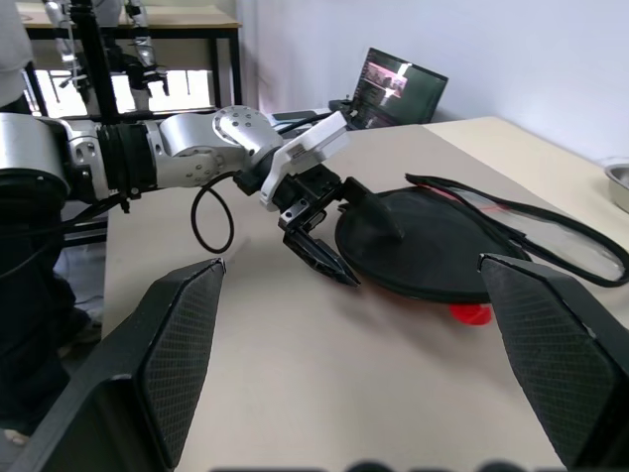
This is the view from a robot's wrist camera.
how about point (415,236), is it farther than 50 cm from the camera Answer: Nope
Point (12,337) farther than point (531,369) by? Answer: 63.8 cm
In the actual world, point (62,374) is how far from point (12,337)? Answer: 17.4 cm
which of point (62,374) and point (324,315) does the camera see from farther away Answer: Point (62,374)
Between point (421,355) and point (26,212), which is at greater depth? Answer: Point (421,355)
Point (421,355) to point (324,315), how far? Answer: 9.1 cm
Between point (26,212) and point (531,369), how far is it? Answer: 31.9 cm
